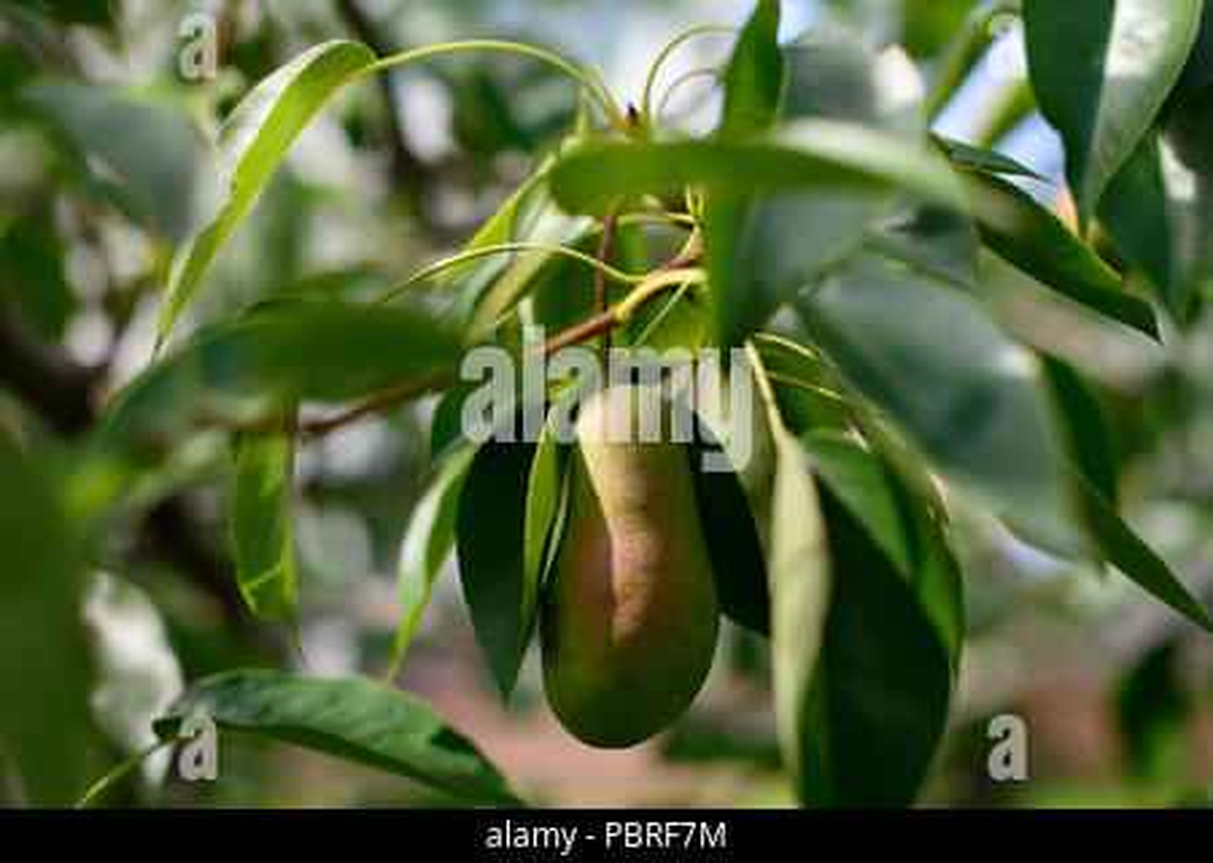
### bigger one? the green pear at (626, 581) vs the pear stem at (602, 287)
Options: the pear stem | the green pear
the green pear

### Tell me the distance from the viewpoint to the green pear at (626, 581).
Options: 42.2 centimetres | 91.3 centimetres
42.2 centimetres

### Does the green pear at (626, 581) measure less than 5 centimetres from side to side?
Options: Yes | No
Yes

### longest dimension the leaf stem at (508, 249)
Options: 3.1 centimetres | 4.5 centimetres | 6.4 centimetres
6.4 centimetres

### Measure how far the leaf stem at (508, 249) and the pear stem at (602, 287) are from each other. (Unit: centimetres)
3.0 centimetres

